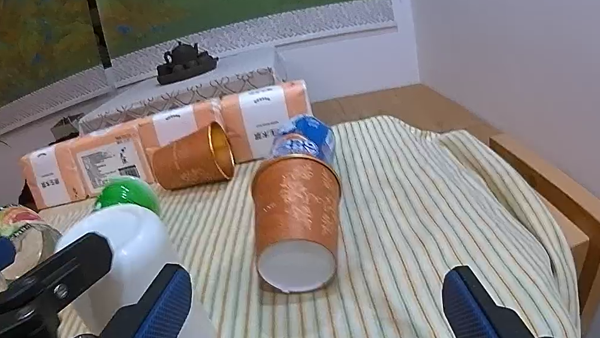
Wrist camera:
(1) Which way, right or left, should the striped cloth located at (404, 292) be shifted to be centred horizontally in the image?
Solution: Left.
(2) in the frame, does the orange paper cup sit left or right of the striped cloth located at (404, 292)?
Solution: Left.
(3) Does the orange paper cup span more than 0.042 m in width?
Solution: Yep.
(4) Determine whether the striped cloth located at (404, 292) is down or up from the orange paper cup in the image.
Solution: Down.
